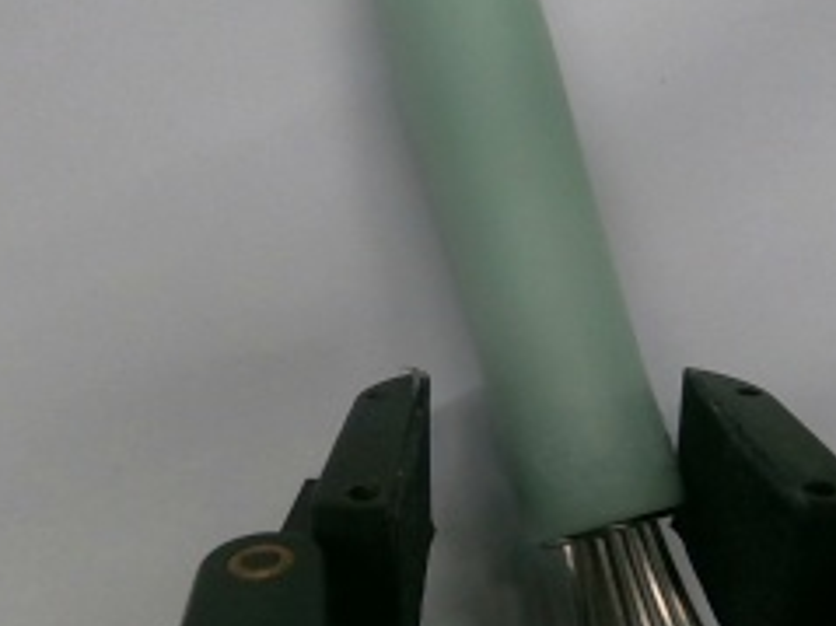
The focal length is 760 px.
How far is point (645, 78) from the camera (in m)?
0.13
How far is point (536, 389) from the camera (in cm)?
8.9
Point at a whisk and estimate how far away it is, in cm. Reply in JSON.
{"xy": [564, 344], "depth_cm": 8.8}
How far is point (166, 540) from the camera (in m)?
0.12
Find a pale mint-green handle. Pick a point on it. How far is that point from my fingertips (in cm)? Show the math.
Where the fingertips would meet: pixel (540, 442), depth ≈ 11.4 cm
Pale mint-green handle: pixel (484, 103), depth ≈ 9.1 cm
Ahead = object depth - fingertip depth = 9.1 - 11.4 = -2.3 cm
Right of the fingertips ≈ -0.9 cm
Down from the fingertips ≈ -4.2 cm
Total distance = √(ahead² + right² + down²) = √((-2.3)² + (-0.9)² + (-4.2)²) = 4.9 cm
